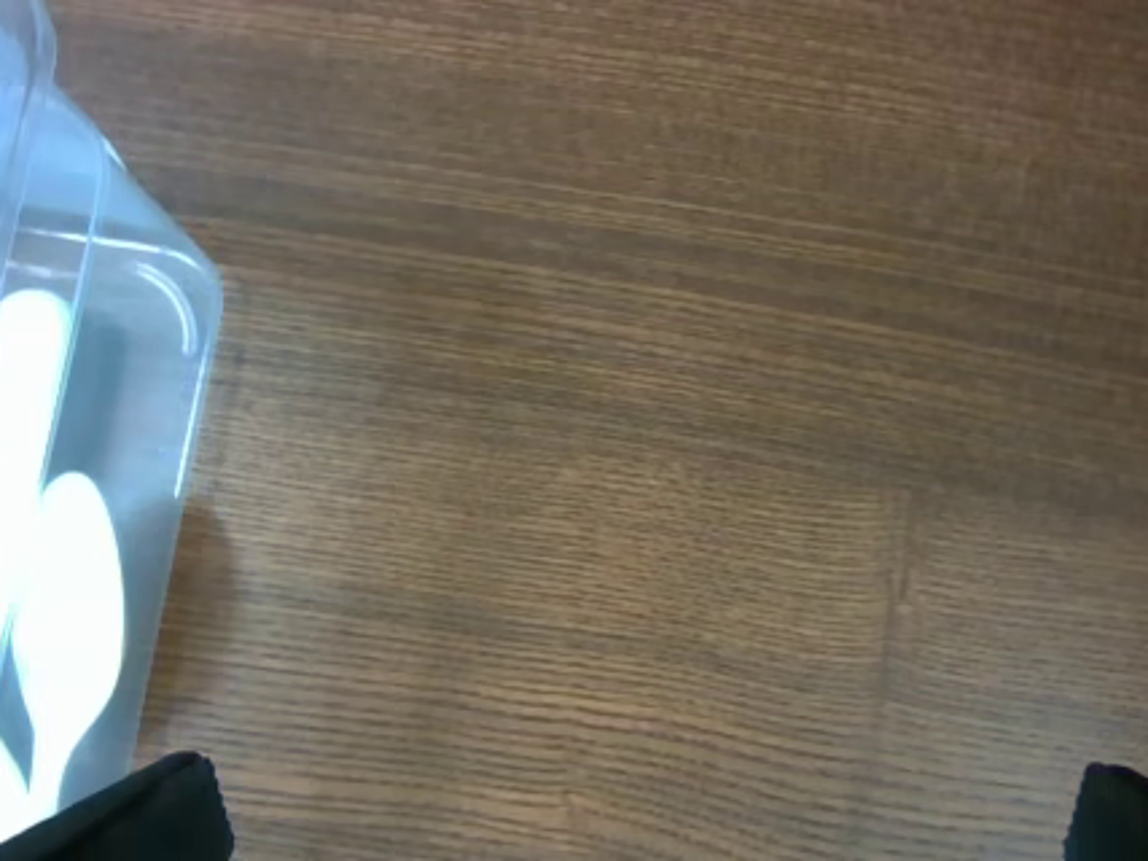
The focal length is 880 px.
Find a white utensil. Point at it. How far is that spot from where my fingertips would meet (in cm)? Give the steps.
Where the fingertips would meet: pixel (643, 801), depth ≈ 9.5 cm
White utensil: pixel (71, 606), depth ≈ 19.8 cm
Forward = object depth − fingertip depth = 19.8 − 9.5 = 10.3 cm
Right of the fingertips ≈ -13.1 cm
Down from the fingertips ≈ -0.6 cm
Straight-line distance = √(forward² + right² + down²) = √(10.3² + (-13.1)² + (-0.6)²) = 16.7 cm
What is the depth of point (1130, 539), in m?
0.235
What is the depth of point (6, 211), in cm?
13.5
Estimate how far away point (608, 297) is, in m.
0.237
